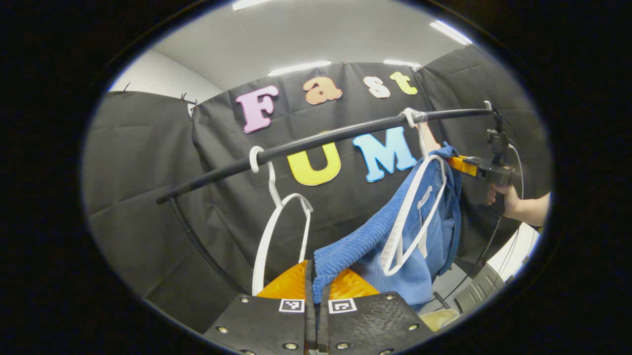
**Question:** quick q: the point at (243,210) under 60 cm from the cam?
(1) No (2) Yes
**Answer:** (1)

**Question:** Give the depth of the point at (399,158) relative to the camera.
(1) 46.1 cm (2) 88.2 cm
**Answer:** (2)

**Question:** farther from camera: the point at (249,228) or the point at (203,180)?
(1) the point at (203,180) (2) the point at (249,228)
**Answer:** (2)

**Question:** Say the depth of the point at (329,164).
(1) 33.7 cm (2) 146.4 cm (3) 89.7 cm (4) 54.9 cm
**Answer:** (3)

